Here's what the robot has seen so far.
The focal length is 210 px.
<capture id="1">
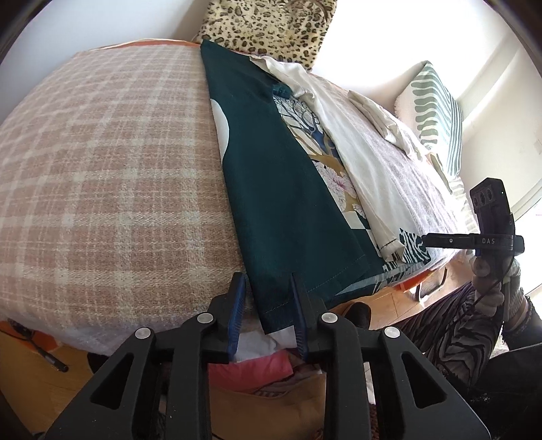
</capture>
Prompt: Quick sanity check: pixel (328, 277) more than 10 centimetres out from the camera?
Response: yes

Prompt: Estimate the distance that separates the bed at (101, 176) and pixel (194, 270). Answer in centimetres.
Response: about 10.8 centimetres

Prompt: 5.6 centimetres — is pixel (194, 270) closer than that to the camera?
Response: no

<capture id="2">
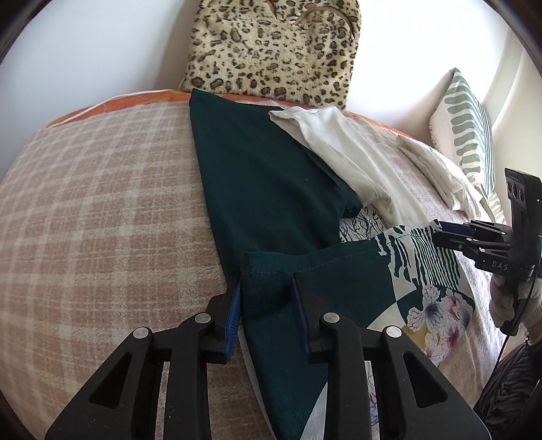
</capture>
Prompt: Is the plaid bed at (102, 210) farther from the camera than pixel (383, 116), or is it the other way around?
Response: pixel (383, 116)

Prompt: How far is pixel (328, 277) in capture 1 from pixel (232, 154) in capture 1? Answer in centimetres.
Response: about 13.1 centimetres

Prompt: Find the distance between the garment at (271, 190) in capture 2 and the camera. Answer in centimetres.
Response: about 18.6 centimetres

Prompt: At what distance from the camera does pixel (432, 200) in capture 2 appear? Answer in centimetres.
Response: about 27.5 centimetres

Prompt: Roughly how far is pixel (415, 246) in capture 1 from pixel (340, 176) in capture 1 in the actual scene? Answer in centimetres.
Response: about 14.0 centimetres

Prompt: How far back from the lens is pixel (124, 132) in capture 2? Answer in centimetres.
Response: about 21.1 centimetres

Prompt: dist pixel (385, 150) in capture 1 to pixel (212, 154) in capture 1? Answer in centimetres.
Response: about 38.0 centimetres

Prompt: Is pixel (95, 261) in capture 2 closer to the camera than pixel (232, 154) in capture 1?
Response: yes

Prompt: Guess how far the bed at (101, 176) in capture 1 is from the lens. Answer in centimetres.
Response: about 12.1 centimetres

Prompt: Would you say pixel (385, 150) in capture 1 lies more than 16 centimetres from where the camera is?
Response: yes

